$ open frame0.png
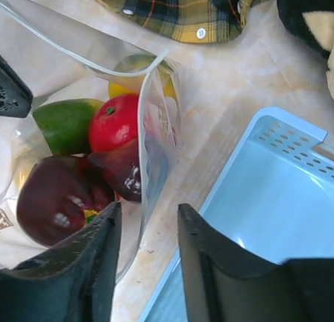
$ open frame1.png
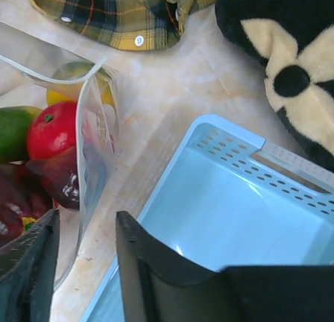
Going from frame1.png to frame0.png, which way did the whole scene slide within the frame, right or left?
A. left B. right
B.

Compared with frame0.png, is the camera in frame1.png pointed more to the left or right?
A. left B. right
B.

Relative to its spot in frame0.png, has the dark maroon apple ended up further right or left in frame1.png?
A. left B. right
A.

